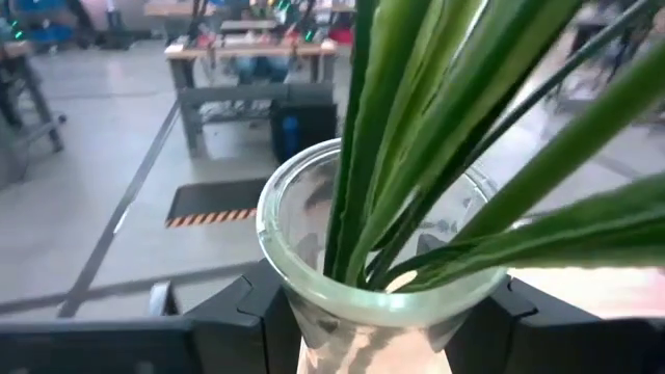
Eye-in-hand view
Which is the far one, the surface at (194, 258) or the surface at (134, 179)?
surface at (134, 179)

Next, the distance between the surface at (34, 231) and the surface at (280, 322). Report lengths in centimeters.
241

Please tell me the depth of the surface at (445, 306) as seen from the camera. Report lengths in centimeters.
6

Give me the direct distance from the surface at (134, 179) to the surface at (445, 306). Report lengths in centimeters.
283

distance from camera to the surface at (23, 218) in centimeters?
191

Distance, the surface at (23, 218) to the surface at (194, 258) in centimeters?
107

